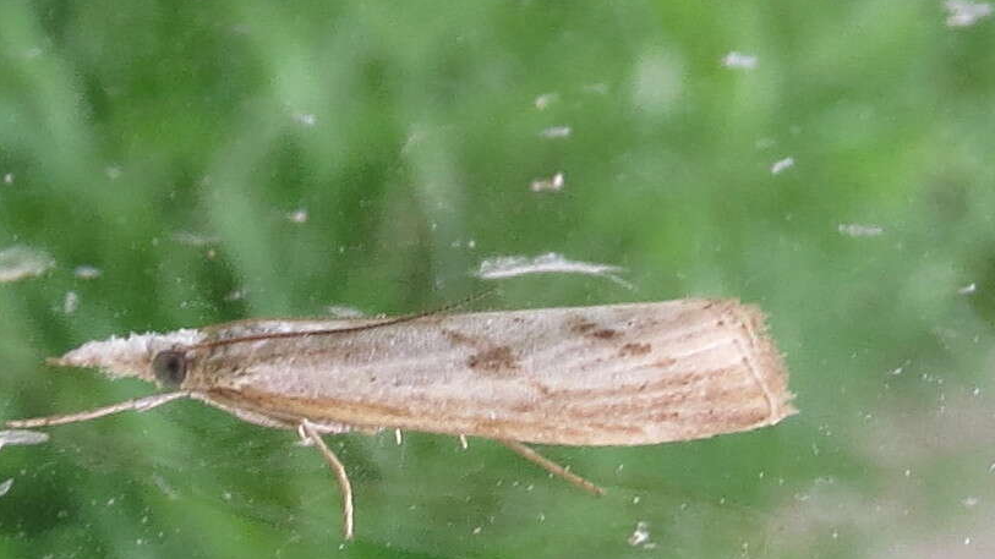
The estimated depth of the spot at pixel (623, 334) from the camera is 1 inch.
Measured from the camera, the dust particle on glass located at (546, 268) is 1 inch away.
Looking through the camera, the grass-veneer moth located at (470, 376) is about 1 inch away.
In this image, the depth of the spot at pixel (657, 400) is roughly 1 inch.
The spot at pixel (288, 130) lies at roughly 1 inch from the camera.
